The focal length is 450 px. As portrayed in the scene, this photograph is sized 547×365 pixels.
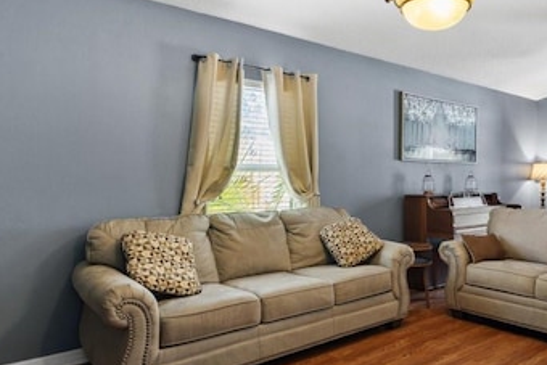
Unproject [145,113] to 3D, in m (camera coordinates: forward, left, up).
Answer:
(3.50, 0.91, 0.51)

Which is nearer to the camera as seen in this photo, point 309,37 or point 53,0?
point 53,0

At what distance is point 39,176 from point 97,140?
0.41m

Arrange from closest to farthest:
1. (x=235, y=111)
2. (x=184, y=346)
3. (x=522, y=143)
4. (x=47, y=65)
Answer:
(x=184, y=346) < (x=47, y=65) < (x=235, y=111) < (x=522, y=143)

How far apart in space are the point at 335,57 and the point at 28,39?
2585 millimetres

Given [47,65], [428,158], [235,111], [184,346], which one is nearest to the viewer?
[184,346]

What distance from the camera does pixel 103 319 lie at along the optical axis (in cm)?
252

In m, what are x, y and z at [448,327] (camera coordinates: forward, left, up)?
(3.62, -1.48, -1.22)

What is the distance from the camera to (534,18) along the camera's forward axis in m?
4.02

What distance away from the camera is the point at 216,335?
9.08 ft

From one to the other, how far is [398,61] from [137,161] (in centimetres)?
304

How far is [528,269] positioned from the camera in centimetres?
344

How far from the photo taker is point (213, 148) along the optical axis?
12.2ft

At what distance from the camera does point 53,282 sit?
3225 mm

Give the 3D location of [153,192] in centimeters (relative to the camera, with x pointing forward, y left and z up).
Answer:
(357, 86, -7)

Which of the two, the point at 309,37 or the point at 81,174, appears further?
the point at 309,37

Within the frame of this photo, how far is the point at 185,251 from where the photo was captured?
3100 millimetres

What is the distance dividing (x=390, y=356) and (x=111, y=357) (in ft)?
5.81

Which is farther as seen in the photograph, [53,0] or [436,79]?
[436,79]

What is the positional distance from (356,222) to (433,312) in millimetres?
1142

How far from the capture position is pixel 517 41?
456 centimetres

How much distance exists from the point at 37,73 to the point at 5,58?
0.58 feet

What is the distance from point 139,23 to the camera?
3.47m
